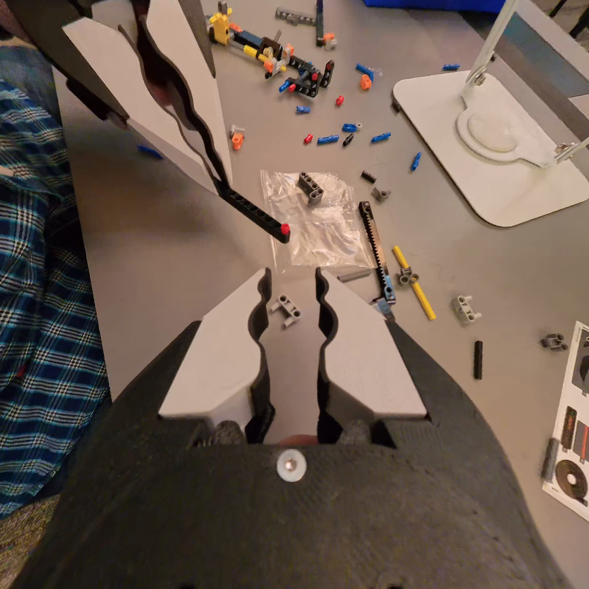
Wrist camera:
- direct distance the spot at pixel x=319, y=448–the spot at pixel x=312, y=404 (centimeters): 13.2
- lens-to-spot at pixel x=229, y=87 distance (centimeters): 27.6
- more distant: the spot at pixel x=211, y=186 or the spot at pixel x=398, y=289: spot at pixel x=398, y=289
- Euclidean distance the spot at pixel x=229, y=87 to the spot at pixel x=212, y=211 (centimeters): 16.6
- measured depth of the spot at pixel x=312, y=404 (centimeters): 17.6
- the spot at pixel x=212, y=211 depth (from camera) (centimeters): 22.0
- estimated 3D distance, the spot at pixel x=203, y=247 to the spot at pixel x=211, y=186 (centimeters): 5.0
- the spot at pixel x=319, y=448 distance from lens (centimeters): 5.2
